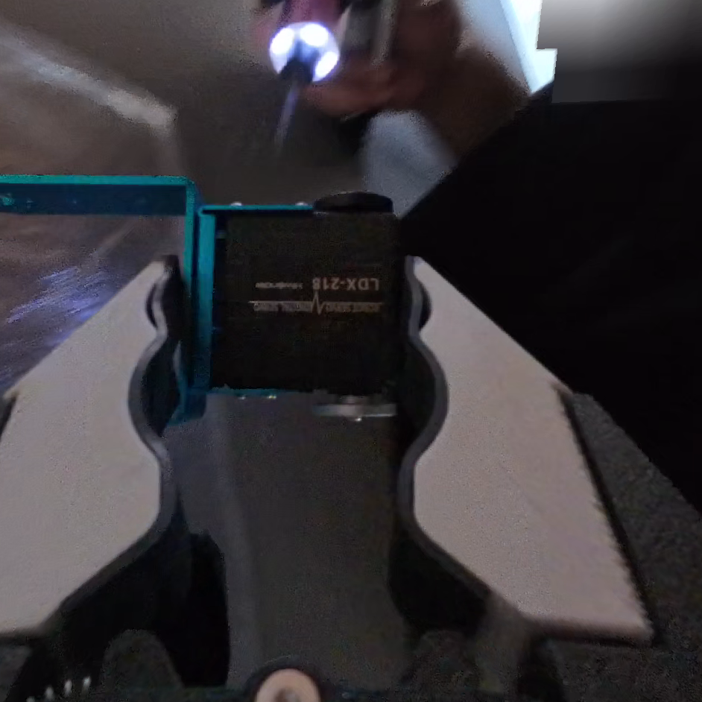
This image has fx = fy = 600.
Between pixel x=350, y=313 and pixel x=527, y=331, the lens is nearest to pixel x=350, y=313.
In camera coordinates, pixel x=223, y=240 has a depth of 13.5 cm.
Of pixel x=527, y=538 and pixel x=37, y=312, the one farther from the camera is pixel x=37, y=312.
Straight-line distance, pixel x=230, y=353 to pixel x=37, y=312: 10.1 cm.
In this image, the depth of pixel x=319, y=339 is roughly 13.3 cm.
